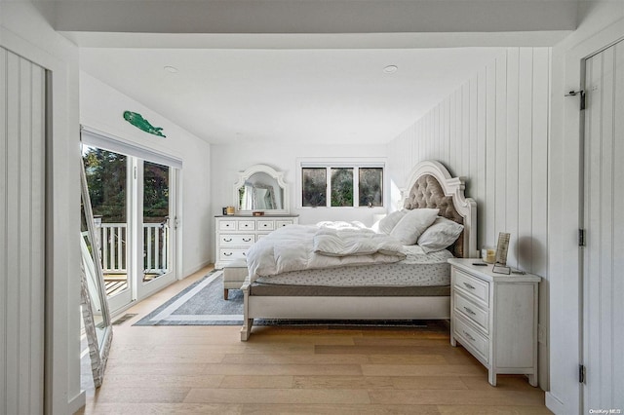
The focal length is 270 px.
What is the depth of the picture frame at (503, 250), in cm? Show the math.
Edges: (504, 232), (500, 264)
Real span ≈ 21.9 cm
Apparent span = √((504 − 500)² + (264 − 232)²) = 32 px
Depth = focal length × real span / apparent span = 270 × 21.9 / 32 = 184.8 cm
